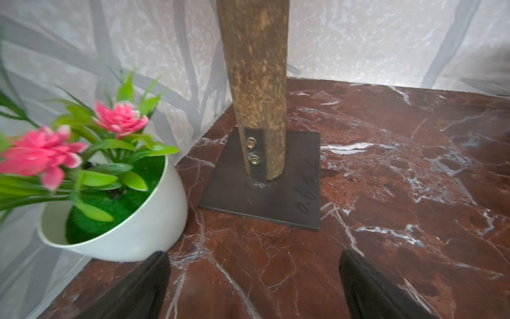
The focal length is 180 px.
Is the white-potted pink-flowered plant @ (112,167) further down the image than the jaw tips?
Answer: no
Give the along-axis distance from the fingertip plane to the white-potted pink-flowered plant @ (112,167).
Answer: 33 mm
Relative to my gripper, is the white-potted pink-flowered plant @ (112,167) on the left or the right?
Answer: left
